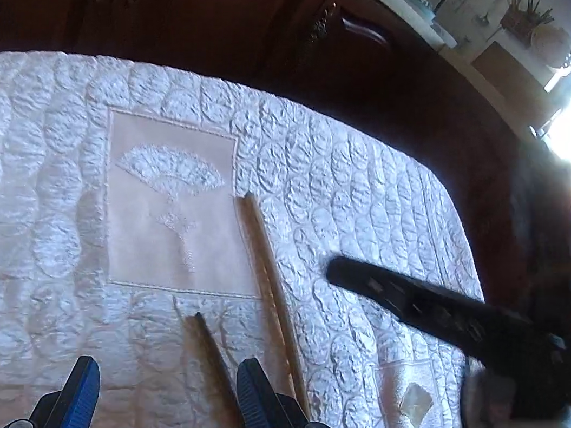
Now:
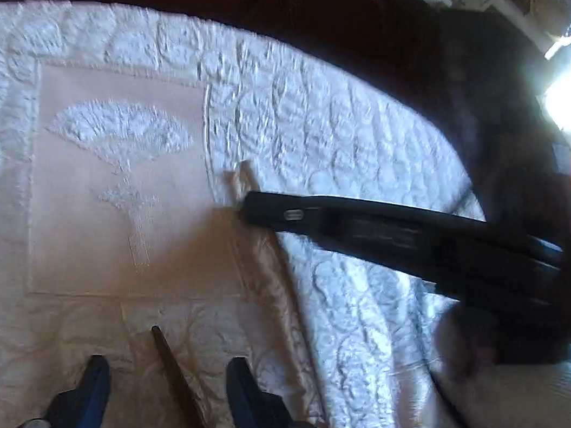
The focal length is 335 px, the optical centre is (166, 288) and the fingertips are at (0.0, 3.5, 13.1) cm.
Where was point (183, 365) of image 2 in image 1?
[217, 342]
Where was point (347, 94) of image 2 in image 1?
[347, 144]
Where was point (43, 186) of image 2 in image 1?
[115, 207]
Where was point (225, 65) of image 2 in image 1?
[250, 122]
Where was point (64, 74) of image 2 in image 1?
[130, 122]
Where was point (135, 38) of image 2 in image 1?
[183, 98]
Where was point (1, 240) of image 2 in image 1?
[85, 243]
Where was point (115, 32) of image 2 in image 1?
[168, 91]
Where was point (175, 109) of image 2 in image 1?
[212, 156]
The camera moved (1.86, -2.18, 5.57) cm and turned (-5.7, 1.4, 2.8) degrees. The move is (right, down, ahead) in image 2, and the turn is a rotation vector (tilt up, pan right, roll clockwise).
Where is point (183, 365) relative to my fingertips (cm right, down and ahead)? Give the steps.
In image 1: (217, 342)
Lens distortion: small
Without the rotation = (217, 342) rotated by (5.7, -1.4, -2.8) degrees = (210, 306)
Parallax in y = 306 - 365 = -59 px
Pixels from centre = 306 - 288 = 18 px
Depth = (focal length * move down - pixels from centre * move ahead) / parallax = (335 * (-2.18) - 18 * 5.57) / (-59) = (-730.3 - 100.26) / (-59) = -830.56 / (-59) = 14.1 cm
Right of the camera = (x - centre x) * depth / focal length = (183 - 166) * 14.1 / 335 = 0.7 cm
Down from the camera = (y - centre y) * depth / focal length = (365 - 288) * 14.1 / 335 = 3.2 cm
Offset = (right, down, depth) - fingertips = (0.7, 3.2, 14.1) - (0.0, 3.5, 13.1) = (0.7, -0.3, 1.0) cm
Between the fingers? maybe
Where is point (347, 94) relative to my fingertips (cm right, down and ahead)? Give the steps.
In image 1: (347, 144)
Lens distortion: too large to triangulate
Depth ≈ 21.1 cm
Right of the camera ≈ 14.9 cm
Down from the camera ≈ -15.9 cm
Offset = (right, down, depth) - fingertips = (14.9, -15.9, 21.1) - (0.0, 3.5, 13.1) = (14.9, -19.4, 8.0) cm
Between the fingers? no
